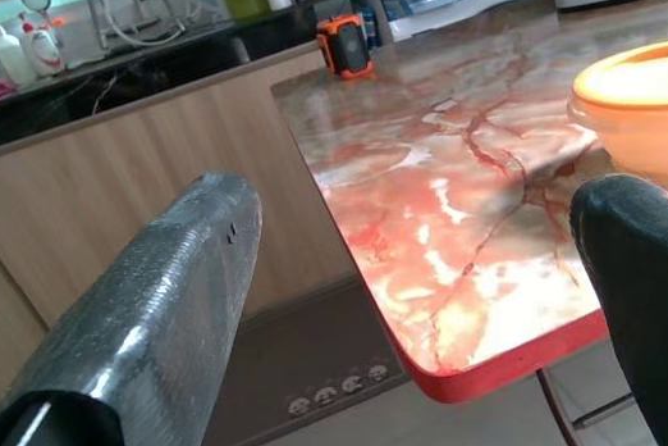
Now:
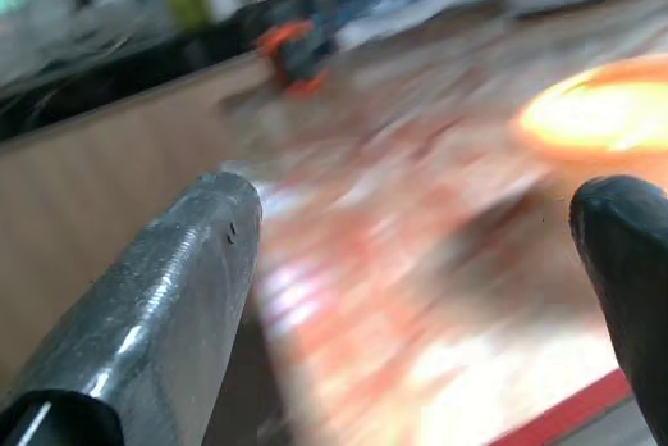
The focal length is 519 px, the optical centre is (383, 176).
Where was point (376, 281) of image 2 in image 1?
[431, 228]
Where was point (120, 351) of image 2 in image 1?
on the gripper
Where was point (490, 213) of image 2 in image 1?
[536, 176]
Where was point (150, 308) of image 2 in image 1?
on the gripper
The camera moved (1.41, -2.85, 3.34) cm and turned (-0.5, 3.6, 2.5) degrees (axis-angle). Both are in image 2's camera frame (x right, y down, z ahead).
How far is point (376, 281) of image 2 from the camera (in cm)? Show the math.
Match in image 1: (431, 228)
Lens distortion: small
Corrected for the turn = (431, 228) rotated by (0.5, -3.6, -2.5) degrees = (400, 222)
Disparity in y = 222 - 281 = -59 px
Pixels from centre = 222 - 176 = 46 px
Depth = (focal length × move down - pixels from centre × move ahead) / disparity = (519 × (-2.85) - 46 × 3.34) / (-59) = (-1479.15 - 153.64) / (-59) = -1632.79 / (-59) = 27.7 cm
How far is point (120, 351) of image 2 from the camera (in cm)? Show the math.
Match in image 1: it moves with the camera, so can't triangulate
Depth ≈ 5.7 cm
